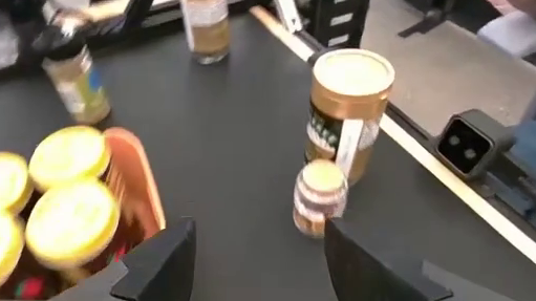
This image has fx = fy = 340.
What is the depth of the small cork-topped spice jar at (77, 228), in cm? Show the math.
True span ≈ 5.2 cm
Edge pixels: (36, 259), (115, 200)
Span in the image = sqrt((115 - 36)^2 + (259 - 200)^2) = 99 px
Depth = focal length * true span / span in the image = 340 * 5.2 / 99 = 17.9 cm
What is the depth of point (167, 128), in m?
0.398
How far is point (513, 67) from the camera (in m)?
1.637
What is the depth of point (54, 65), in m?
0.353
